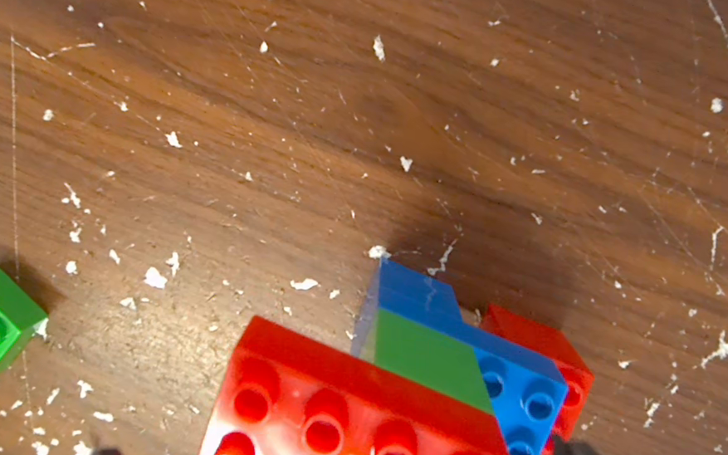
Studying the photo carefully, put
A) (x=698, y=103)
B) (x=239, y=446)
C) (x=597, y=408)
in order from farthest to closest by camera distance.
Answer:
(x=597, y=408)
(x=698, y=103)
(x=239, y=446)

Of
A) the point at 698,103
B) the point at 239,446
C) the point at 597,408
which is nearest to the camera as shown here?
the point at 239,446

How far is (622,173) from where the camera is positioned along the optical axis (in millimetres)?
225

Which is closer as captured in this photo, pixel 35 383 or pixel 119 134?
pixel 119 134

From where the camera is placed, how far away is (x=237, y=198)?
0.231 meters

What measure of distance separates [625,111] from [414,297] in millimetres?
108

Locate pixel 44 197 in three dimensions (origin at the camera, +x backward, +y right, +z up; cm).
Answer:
(-23.4, -13.9, 1.3)

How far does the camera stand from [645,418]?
243 millimetres

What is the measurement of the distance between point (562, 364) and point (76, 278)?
19.8 centimetres

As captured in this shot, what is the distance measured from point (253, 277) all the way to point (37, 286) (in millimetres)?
98

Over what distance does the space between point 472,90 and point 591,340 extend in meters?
0.105

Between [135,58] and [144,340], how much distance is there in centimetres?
11.4

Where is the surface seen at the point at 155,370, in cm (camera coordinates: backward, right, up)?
(-24.6, -9.2, -5.8)

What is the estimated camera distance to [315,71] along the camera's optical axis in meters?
0.221

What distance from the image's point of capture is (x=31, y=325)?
0.232 metres

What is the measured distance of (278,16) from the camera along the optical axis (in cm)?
21.7

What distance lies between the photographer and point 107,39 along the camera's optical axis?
22.1 centimetres

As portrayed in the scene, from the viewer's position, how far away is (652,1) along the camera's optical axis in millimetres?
213

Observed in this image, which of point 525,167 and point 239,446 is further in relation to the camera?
point 525,167

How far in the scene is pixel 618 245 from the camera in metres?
0.230

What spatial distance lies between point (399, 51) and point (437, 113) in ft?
0.091

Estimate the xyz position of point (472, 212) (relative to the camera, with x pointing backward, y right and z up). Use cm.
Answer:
(-23.0, 4.3, 0.7)

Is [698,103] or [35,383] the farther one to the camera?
[35,383]
